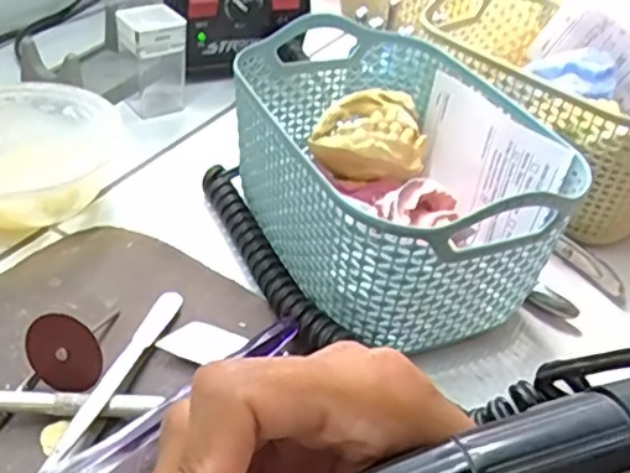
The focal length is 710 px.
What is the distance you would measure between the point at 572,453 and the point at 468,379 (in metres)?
0.16

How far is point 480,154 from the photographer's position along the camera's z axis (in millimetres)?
358

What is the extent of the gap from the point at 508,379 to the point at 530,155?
0.10m

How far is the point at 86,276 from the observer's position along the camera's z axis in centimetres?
33.1

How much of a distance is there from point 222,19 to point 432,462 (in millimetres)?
382

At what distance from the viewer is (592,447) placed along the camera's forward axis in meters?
0.16

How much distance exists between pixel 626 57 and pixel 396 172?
173mm

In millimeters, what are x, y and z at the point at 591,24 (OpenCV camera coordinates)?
(167, -129, 437)

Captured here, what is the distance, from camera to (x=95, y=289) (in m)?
0.33

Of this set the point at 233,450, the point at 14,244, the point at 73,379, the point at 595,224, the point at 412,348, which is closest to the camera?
the point at 233,450

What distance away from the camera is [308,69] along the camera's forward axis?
38.7 centimetres

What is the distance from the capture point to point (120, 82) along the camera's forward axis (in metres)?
0.47

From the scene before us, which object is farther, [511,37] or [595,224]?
[511,37]

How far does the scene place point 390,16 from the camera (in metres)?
0.49

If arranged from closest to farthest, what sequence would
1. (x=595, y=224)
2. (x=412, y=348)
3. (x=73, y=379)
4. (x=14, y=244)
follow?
(x=73, y=379) → (x=412, y=348) → (x=14, y=244) → (x=595, y=224)

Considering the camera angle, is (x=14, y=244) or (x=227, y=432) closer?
(x=227, y=432)

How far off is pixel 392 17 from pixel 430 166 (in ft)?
0.47

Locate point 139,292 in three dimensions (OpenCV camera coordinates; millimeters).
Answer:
(-82, 26, 324)

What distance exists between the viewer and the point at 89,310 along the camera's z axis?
0.32 meters

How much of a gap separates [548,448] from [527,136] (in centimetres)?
19.7

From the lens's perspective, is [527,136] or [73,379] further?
[527,136]

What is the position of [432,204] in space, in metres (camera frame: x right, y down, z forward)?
(0.059, -0.016, 0.357)

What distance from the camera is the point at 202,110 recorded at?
1.515 feet
